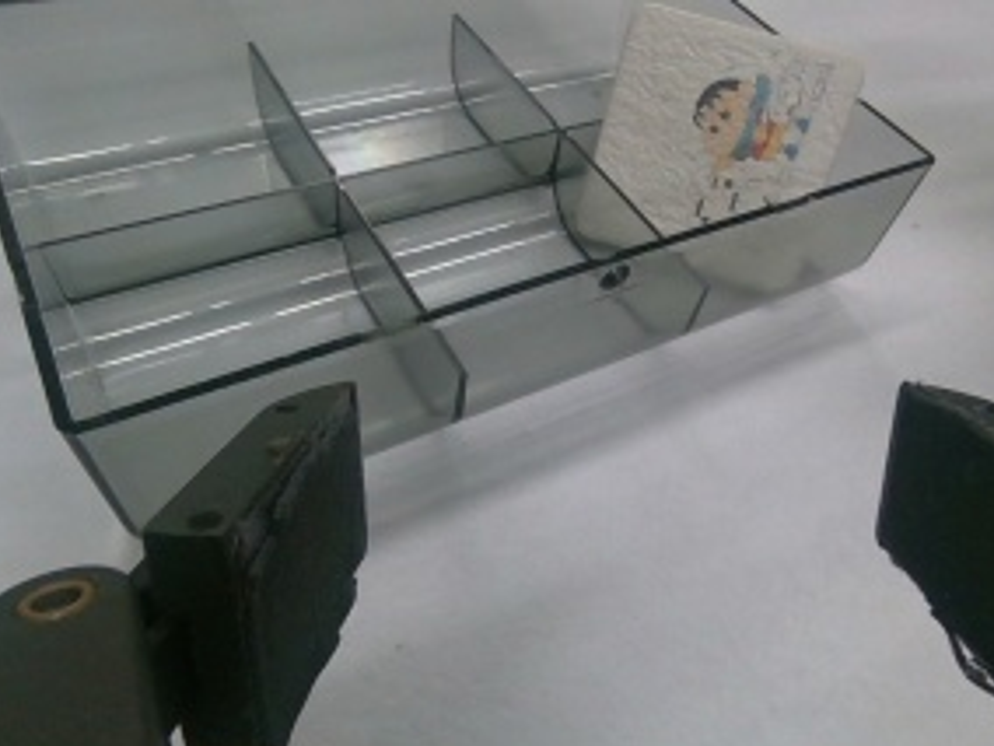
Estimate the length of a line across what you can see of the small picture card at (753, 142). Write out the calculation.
Actual size ≈ 5.7 cm
Endpoints: (609, 103), (832, 164)
Size in the image = √((832 - 609)² + (164 - 103)²) = 231 px
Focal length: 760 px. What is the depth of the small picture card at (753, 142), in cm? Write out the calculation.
Depth = focal length × actual size / size in the image = 760 × 5.7 / 231 = 18.8 cm
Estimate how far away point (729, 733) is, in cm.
13.5
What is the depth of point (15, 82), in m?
0.17
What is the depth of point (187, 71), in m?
0.19
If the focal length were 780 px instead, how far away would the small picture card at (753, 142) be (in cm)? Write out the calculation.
Depth = focal length × actual size / size in the image = 780 × 5.7 / 231 = 19.2 cm
